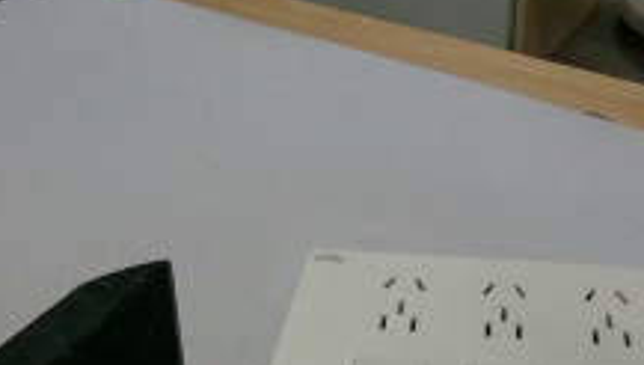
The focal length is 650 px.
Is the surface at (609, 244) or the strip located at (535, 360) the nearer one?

the strip located at (535, 360)

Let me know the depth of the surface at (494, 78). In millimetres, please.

510 mm

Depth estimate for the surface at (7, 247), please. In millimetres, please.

376 mm

